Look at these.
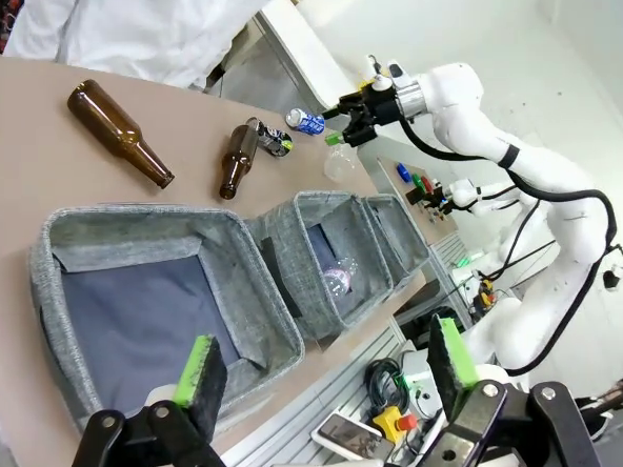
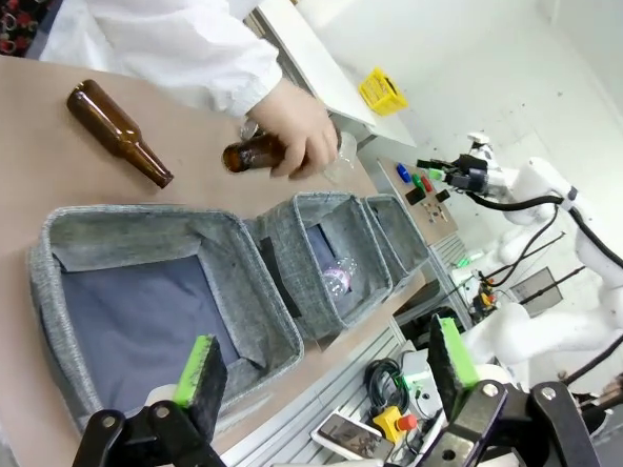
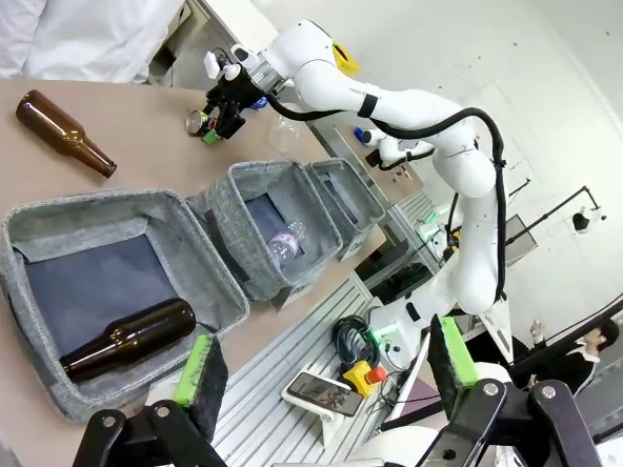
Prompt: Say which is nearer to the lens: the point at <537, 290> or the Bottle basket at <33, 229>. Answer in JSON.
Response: {"value": "Bottle basket at <33, 229>"}

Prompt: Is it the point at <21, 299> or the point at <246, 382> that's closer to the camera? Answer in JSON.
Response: {"value": "point at <21, 299>"}

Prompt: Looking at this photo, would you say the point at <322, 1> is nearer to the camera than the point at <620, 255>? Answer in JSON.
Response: {"value": true}

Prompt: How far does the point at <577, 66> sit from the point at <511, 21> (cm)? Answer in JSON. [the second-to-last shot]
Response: {"value_cm": 70.5}

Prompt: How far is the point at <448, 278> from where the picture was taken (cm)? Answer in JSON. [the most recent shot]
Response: {"value_cm": 99.8}

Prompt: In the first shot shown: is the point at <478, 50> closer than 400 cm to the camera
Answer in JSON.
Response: {"value": true}

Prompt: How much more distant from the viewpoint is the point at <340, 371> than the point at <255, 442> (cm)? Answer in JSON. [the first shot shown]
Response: {"value_cm": 27.1}

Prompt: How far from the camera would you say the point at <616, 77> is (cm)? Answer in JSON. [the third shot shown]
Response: {"value_cm": 228.2}

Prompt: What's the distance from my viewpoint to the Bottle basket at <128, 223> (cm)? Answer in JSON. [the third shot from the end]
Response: {"value_cm": 39.9}

